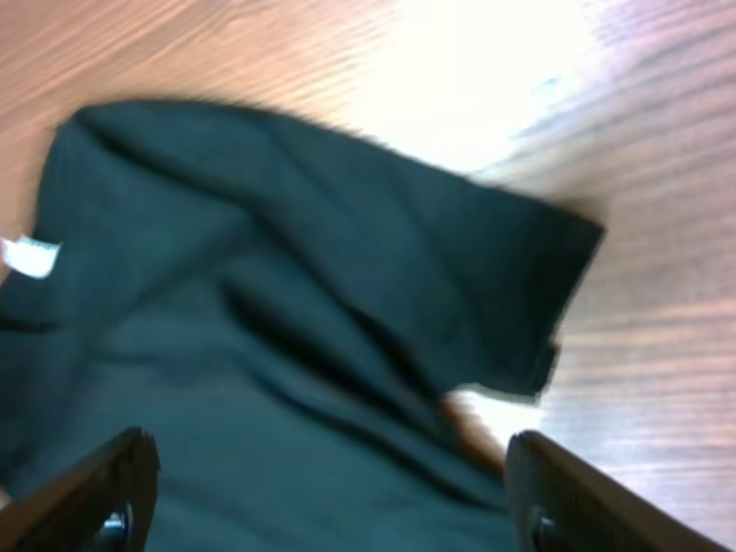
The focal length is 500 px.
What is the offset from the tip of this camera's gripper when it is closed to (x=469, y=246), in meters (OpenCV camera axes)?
(0.060, -0.050, 0.169)

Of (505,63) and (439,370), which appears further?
(439,370)

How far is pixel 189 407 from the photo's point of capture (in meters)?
0.349

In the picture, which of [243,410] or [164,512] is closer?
[243,410]

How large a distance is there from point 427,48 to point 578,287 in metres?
0.140

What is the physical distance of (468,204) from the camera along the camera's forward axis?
259 mm

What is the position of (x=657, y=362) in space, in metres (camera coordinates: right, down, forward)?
(0.141, 0.042, 0.253)

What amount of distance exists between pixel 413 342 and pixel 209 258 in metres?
0.138

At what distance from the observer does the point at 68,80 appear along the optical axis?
0.310 meters

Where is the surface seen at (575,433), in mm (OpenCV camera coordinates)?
(110, 84, 274)

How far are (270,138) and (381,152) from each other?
65 mm

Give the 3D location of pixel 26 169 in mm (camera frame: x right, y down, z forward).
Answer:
(-247, -77, 339)

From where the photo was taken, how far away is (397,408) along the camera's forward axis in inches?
11.81

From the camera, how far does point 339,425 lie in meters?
0.316

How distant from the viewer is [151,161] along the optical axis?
1.003ft

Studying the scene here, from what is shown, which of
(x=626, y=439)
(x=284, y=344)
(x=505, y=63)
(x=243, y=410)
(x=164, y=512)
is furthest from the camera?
(x=164, y=512)

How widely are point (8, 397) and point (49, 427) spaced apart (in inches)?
1.90

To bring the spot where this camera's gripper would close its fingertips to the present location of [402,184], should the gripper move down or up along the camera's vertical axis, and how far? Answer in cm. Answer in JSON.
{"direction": "up", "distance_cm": 8.3}

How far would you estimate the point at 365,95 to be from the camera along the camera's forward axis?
260mm

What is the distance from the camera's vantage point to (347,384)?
0.306 meters

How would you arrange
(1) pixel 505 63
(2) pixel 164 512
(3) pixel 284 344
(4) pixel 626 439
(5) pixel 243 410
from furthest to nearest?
1. (2) pixel 164 512
2. (5) pixel 243 410
3. (3) pixel 284 344
4. (4) pixel 626 439
5. (1) pixel 505 63

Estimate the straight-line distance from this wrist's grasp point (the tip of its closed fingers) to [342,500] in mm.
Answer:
262

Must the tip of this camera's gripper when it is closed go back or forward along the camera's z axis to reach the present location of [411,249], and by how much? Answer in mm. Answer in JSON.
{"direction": "forward", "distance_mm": 178}

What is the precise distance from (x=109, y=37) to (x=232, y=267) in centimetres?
16.1

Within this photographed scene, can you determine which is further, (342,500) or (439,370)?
(342,500)

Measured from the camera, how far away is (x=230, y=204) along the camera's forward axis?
29.8 centimetres

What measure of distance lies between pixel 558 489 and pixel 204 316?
284 millimetres
